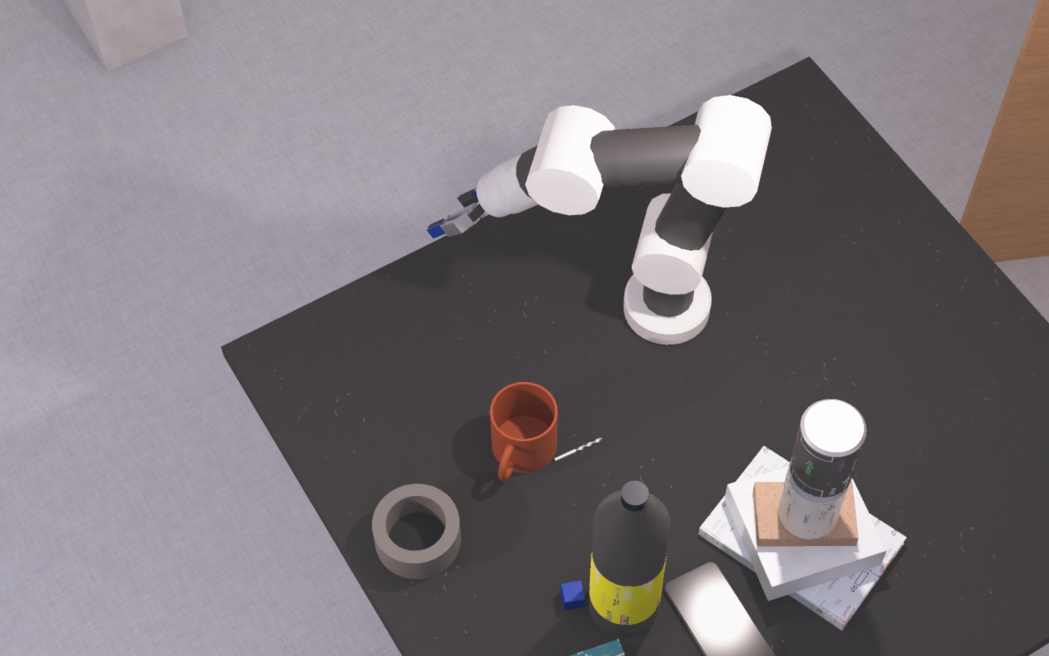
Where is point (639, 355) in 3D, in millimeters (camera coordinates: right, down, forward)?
(156, 37, 2384)

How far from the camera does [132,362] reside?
126.40 inches

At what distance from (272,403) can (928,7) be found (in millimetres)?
1909

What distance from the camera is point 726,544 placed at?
2214mm

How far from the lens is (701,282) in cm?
240.4

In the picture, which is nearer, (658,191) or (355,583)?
(658,191)

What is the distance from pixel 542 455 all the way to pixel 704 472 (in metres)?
0.21

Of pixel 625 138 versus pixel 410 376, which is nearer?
pixel 625 138

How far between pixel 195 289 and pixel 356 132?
1.533 feet

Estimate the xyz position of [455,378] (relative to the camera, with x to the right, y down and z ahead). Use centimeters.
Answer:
(-9.3, 6.8, 236.8)

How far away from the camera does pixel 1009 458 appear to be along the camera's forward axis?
2296 millimetres

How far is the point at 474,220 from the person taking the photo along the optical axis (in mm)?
2248

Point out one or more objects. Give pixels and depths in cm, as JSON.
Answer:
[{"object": "can", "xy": [827, 448], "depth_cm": 196.1}, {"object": "mug", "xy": [523, 428], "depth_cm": 232.2}]

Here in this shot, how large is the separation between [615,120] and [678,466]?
4.400ft

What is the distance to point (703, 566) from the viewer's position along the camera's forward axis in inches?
87.05

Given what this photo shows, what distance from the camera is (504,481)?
228.5 cm

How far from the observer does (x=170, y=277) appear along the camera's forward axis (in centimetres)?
330.7

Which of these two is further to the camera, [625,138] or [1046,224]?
[1046,224]
